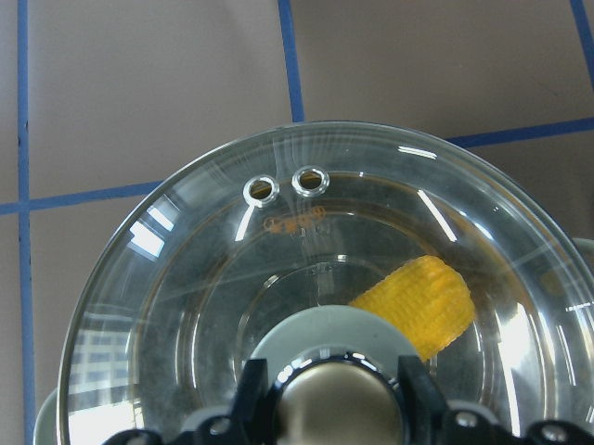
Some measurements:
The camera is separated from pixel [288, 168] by 222mm.
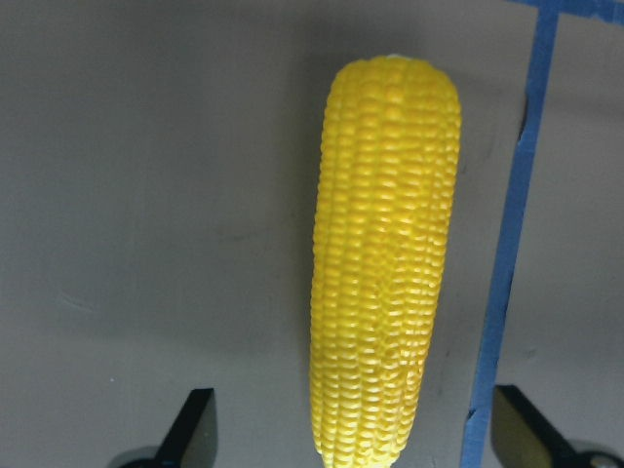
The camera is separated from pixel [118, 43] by 181mm.
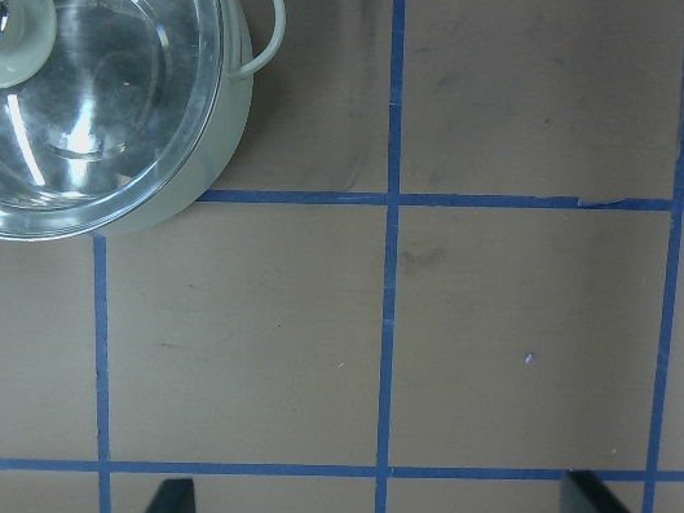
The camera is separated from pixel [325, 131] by 484mm.
